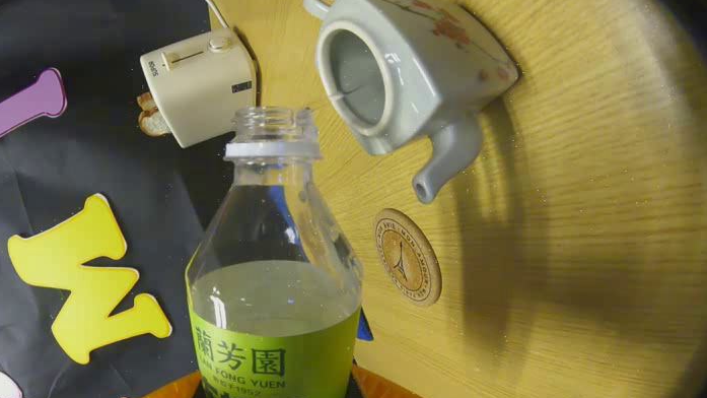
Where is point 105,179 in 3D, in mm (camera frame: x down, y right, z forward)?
(-58, -453, 469)

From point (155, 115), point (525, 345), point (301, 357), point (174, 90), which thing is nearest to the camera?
point (301, 357)

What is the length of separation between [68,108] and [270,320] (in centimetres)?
71.2

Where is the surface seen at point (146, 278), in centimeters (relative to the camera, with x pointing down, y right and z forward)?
(16.1, -37.2, 47.9)

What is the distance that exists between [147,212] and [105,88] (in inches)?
12.99

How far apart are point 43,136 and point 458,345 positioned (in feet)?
2.671

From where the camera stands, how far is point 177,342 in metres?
0.489

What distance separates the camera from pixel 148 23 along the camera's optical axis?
0.491 meters

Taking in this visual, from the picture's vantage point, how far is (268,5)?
35.0 centimetres

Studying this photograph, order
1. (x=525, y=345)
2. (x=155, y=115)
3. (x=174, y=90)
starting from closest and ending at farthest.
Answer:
(x=525, y=345) < (x=174, y=90) < (x=155, y=115)

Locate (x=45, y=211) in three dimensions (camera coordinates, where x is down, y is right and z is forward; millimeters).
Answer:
(6, -593, 413)

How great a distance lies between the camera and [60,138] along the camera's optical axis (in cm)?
43.5

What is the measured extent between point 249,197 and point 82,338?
67.3cm

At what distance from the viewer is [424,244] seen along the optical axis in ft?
0.960

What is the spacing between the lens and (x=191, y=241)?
0.515m

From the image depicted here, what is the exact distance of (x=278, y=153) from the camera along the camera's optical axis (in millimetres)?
89

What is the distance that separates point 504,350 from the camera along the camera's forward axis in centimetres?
22.4

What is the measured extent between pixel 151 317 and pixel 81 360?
234 mm

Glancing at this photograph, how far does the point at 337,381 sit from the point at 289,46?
1.353 feet

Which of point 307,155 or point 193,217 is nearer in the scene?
point 307,155

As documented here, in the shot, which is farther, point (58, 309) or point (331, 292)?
point (58, 309)

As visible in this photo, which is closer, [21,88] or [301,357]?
[301,357]

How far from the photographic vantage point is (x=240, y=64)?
38.1 cm
